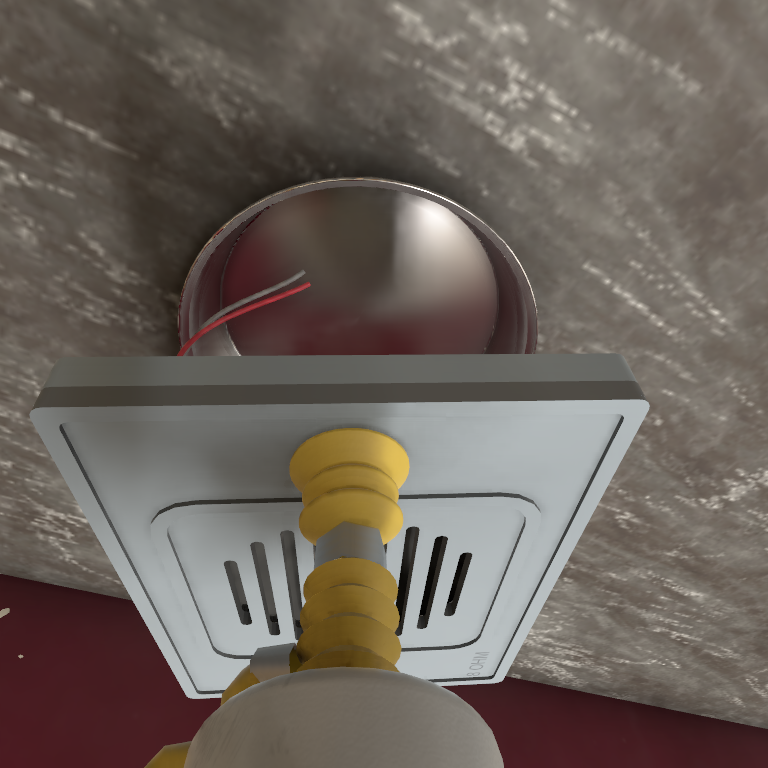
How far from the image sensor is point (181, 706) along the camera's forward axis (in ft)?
1.346

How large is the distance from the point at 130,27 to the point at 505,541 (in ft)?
0.697

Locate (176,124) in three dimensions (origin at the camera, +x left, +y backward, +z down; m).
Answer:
(0.081, -0.226, -0.101)

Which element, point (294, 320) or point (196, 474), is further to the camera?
point (294, 320)

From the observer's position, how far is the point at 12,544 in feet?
1.307

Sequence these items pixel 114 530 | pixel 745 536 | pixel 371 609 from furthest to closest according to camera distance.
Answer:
pixel 745 536
pixel 114 530
pixel 371 609

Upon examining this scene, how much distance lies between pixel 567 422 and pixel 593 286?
0.179 meters

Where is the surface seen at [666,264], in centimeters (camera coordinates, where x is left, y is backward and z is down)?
(-13.1, -26.9, -5.5)

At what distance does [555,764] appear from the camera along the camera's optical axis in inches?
19.77

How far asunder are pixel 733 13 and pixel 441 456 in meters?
0.202

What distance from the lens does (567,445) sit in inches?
4.82

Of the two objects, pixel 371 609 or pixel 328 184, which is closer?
pixel 371 609

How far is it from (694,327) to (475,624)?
197mm

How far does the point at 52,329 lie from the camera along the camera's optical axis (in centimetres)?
28.6

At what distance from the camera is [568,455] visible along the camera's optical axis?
12.5 cm

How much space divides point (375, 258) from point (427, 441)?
149mm

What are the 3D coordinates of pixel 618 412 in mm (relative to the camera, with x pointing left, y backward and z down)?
(-46, -114, 6)

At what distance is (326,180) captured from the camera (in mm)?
199

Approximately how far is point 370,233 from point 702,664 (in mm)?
527

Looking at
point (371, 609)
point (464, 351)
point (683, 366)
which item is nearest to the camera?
point (371, 609)

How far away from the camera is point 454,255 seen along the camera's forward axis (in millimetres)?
251

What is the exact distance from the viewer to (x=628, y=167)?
0.788 feet

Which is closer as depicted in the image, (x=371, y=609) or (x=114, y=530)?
(x=371, y=609)
